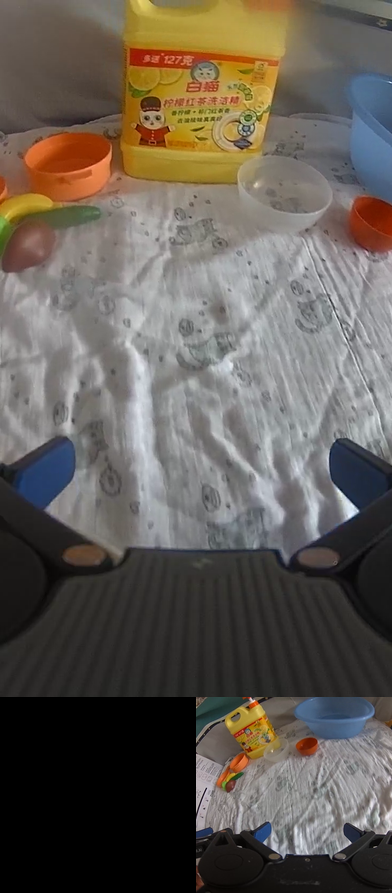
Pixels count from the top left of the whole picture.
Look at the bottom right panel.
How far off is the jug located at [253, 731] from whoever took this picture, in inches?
approximately 13.0in
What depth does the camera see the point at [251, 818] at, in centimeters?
approximately 28.6cm
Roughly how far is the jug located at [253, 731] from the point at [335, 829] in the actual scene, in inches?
approximately 15.3in
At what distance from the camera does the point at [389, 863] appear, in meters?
approximately 0.034m
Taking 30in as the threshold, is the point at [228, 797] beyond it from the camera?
no
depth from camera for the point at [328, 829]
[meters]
approximately 0.197m
